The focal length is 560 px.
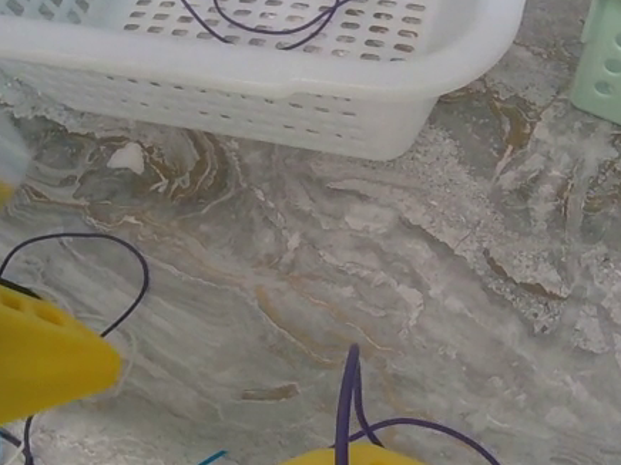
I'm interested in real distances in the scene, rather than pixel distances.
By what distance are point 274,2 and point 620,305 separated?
0.242 metres

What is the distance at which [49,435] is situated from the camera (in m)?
0.242

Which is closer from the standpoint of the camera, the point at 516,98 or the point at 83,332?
the point at 83,332

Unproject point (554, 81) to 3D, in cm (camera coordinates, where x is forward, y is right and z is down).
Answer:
(27.8, 12.3, -7.6)

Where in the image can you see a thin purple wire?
(348, 405)

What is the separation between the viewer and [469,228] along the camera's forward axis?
252 mm

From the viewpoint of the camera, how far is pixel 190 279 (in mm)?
264

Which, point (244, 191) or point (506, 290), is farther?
point (244, 191)

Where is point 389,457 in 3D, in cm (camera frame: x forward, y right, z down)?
(8.3, 1.2, 3.5)

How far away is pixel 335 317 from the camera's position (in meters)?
0.244

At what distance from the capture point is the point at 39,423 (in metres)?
0.246

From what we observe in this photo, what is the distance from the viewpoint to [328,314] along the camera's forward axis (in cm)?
24.5

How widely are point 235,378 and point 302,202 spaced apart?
0.292 ft

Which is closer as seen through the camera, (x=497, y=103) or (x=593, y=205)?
(x=593, y=205)

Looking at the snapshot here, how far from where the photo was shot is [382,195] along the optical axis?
0.873ft

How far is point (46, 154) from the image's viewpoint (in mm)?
310

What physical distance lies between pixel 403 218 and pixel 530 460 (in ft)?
0.381

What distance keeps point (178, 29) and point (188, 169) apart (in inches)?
3.57
